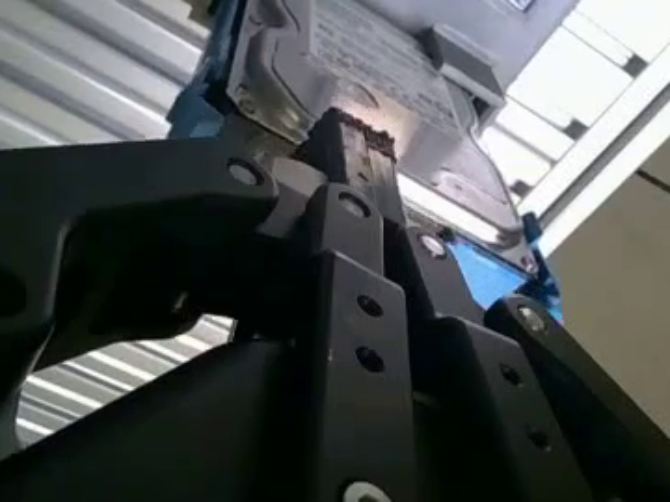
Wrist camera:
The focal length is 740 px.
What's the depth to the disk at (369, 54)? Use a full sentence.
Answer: The distance between the lens and the disk at (369, 54) is 0.250 metres.
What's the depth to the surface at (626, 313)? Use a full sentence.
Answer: The distance between the lens and the surface at (626, 313) is 1.549 metres.
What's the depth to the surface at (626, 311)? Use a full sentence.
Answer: The distance between the lens and the surface at (626, 311) is 1.549 metres.
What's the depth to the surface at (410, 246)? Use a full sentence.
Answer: The distance between the lens and the surface at (410, 246) is 0.124 metres.
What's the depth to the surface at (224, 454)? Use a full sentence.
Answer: The distance between the lens and the surface at (224, 454) is 0.075 metres.
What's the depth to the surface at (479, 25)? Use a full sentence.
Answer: The distance between the lens and the surface at (479, 25) is 0.310 metres.
